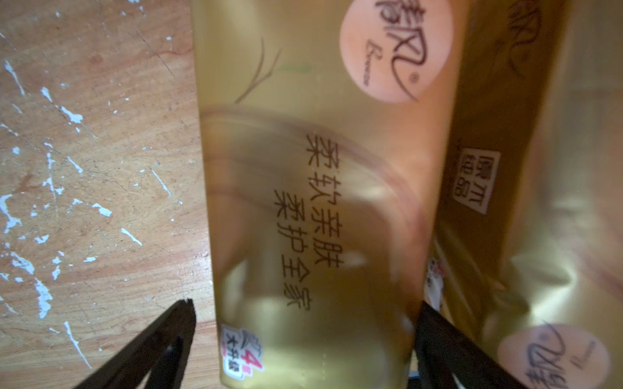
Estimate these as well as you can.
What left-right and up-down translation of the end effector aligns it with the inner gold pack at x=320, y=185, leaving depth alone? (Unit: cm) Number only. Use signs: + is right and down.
+0.5, -5.7

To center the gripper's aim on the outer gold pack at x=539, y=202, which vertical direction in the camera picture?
up

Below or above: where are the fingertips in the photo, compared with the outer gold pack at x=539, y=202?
below

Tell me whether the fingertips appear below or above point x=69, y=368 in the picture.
above

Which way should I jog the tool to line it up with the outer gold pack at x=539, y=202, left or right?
right

